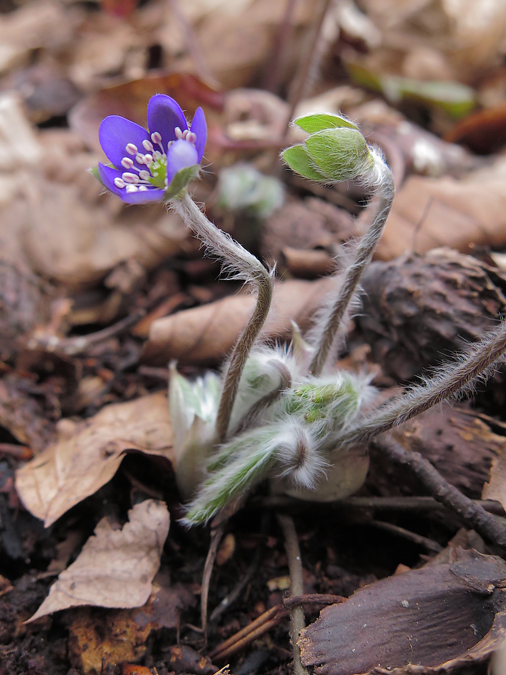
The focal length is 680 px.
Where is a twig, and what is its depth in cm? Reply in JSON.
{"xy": [269, 623], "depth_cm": 14.7}
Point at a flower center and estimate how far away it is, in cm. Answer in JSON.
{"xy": [149, 163], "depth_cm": 14.0}
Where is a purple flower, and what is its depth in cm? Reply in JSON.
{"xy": [150, 150], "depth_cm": 14.2}
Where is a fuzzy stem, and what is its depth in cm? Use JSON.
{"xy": [241, 271], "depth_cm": 13.4}
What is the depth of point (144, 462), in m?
0.172
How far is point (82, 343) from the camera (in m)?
0.213
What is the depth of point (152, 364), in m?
0.202
